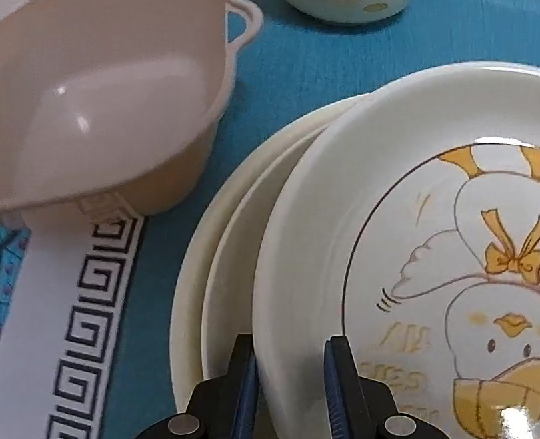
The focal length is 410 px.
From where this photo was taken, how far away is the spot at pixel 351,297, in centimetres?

13.6 cm

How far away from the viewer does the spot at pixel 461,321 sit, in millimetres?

130 mm

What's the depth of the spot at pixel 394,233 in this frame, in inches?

5.7 in

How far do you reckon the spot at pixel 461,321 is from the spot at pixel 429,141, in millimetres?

69 mm

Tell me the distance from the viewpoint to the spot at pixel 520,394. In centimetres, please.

11.2 cm

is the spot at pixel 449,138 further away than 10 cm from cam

yes

